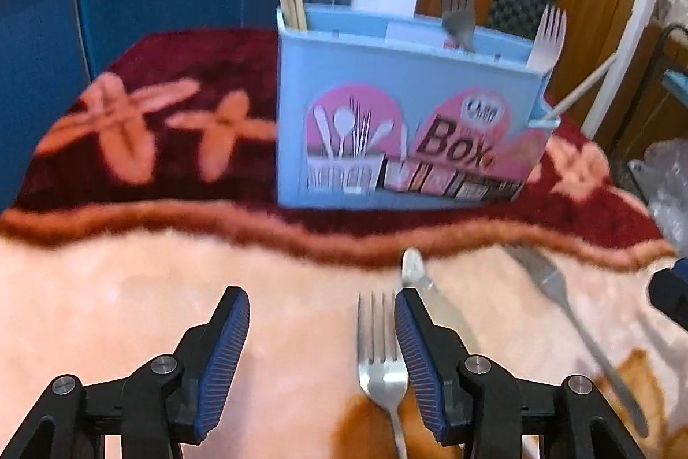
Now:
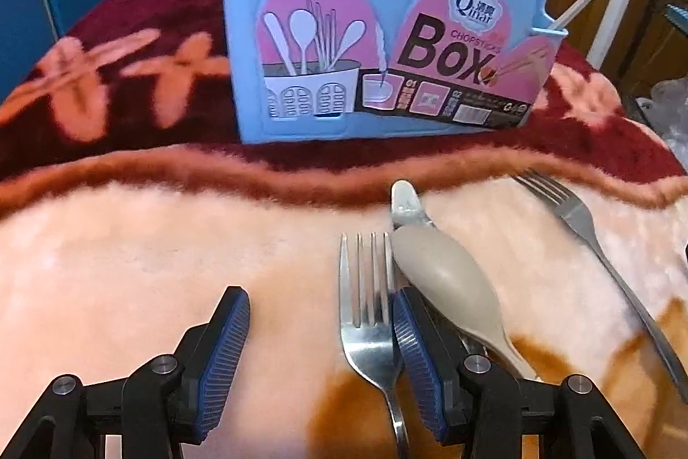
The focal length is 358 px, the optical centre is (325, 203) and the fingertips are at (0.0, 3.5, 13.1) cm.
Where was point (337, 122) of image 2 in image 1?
[361, 195]
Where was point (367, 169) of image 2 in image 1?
[383, 236]
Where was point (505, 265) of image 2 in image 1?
[488, 319]
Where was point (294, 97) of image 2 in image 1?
[330, 175]
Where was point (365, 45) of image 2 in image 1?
[392, 139]
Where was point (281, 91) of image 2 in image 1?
[319, 168]
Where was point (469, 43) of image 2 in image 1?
[474, 137]
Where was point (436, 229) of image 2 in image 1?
[435, 290]
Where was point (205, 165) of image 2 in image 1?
[251, 223]
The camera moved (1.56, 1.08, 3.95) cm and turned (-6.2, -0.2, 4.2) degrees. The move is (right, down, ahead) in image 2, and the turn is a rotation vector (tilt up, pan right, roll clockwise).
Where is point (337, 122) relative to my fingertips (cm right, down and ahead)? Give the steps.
In image 1: (361, 195)
Lens distortion: too large to triangulate
Depth: about 17.5 cm
Right of the camera = (x - centre x) * depth / focal length = (337 - 325) * 17.5 / 358 = 0.6 cm
Down from the camera = (y - centre y) * depth / focal length = (122 - 203) * 17.5 / 358 = -4.0 cm
From the fingertips = (right, down, depth) - fingertips = (0.6, -4.0, 17.5) - (0.0, 3.5, 13.1) = (0.6, -7.5, 4.4) cm
Between the fingers? no
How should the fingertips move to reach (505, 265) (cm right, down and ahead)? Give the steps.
In image 1: (488, 319)
Lens distortion: too large to triangulate
Depth: about 13.8 cm
Right of the camera: about 7.8 cm
Down from the camera: about 2.7 cm
From the fingertips = (right, down, depth) - fingertips = (7.8, 2.7, 13.8) - (0.0, 3.5, 13.1) = (7.8, -0.8, 0.7) cm
Between the fingers? no
